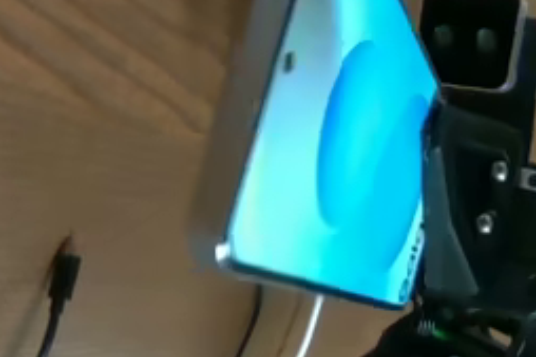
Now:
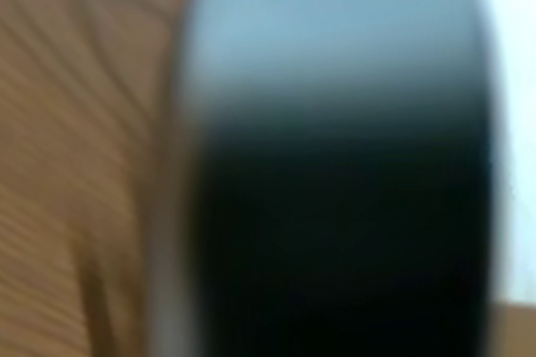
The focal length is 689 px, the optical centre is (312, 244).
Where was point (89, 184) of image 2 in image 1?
out of view
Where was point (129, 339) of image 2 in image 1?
out of view
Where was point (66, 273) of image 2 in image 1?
out of view
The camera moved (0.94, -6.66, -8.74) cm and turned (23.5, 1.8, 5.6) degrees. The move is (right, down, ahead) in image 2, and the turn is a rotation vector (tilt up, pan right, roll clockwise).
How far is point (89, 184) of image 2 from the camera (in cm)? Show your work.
Match in image 1: out of view, so can't triangulate
Depth by eye ≈ 37.9 cm
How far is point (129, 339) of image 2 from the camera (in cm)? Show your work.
Match in image 1: out of view, so can't triangulate
Depth by eye ≈ 42.0 cm
